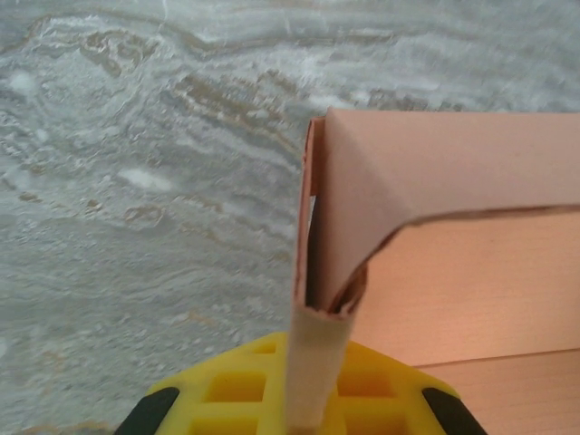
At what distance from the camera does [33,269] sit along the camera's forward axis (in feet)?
0.611

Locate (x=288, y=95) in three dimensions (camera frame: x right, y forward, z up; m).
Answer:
(-0.005, 0.285, 0.098)

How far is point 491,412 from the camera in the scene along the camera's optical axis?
131mm

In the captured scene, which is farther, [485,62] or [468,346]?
[485,62]

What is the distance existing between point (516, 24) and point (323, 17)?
254 millimetres

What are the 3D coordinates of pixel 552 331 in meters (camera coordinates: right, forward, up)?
(0.100, 0.136, -0.044)

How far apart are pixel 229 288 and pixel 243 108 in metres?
0.139

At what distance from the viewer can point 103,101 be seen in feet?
0.799

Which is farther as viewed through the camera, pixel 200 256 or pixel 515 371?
pixel 200 256

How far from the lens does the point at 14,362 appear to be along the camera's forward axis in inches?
6.55

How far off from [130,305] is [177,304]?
2.4 cm

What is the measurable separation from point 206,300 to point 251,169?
0.308 ft

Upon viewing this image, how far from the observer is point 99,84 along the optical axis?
249mm

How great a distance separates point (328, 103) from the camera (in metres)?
0.291

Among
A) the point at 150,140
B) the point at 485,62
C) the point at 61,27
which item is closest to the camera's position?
the point at 150,140

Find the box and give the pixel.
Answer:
(453, 181)

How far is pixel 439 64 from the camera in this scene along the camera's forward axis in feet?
1.153

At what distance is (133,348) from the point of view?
0.591ft
